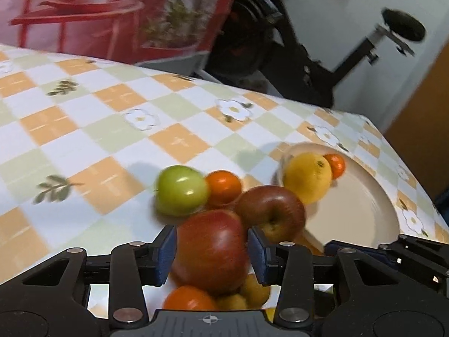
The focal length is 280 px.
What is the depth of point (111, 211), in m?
0.237
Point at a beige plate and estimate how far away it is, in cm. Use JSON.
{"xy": [355, 212], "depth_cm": 34.2}
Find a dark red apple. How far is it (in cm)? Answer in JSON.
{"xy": [211, 260], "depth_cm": 18.3}
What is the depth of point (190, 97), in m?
0.416
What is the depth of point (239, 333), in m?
0.054
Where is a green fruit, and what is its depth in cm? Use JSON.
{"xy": [182, 190], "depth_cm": 23.3}
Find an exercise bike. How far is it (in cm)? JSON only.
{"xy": [245, 48], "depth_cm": 131.1}
